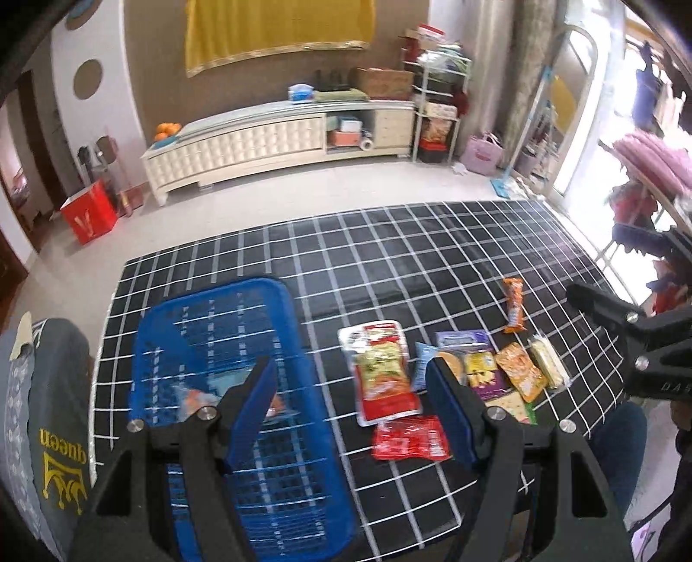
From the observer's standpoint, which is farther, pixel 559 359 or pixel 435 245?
pixel 435 245

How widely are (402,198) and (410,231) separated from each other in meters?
0.95

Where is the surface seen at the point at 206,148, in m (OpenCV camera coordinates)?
(-0.829, -0.820, 1.208)

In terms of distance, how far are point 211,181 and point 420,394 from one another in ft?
5.36

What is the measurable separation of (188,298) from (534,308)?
524 millimetres

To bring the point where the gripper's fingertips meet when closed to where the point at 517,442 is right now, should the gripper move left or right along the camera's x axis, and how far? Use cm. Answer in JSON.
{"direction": "right", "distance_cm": 4.7}

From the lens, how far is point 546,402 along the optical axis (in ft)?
0.94

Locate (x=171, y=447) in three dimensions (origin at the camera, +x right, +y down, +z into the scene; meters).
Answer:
(-0.055, 0.048, 0.056)

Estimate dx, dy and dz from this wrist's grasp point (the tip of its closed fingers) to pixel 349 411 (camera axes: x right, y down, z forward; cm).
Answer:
(0.0, 11.1, 16.7)

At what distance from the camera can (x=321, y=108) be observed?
1.25 meters

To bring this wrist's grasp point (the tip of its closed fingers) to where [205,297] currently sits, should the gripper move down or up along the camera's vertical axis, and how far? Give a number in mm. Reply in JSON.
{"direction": "up", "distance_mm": 28}

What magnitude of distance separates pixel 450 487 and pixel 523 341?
0.25 metres

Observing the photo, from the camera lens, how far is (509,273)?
445mm

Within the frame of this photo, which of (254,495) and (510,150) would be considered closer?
(254,495)

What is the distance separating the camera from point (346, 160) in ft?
5.30

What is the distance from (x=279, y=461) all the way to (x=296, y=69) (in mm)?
1918

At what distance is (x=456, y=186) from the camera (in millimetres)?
1478

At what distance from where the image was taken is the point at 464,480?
0.24 metres

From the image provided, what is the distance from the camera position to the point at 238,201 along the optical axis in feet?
4.34

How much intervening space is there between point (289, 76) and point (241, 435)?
1906 mm

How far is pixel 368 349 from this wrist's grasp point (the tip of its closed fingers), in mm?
210

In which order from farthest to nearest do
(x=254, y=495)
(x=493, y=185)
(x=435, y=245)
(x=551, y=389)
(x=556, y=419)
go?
1. (x=493, y=185)
2. (x=435, y=245)
3. (x=551, y=389)
4. (x=556, y=419)
5. (x=254, y=495)

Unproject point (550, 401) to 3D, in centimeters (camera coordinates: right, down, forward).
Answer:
(30.1, 16.8, 28.8)

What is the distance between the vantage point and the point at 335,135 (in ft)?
4.69

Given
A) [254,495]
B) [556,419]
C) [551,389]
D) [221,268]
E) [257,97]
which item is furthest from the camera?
[257,97]

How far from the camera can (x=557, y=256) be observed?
1.591ft
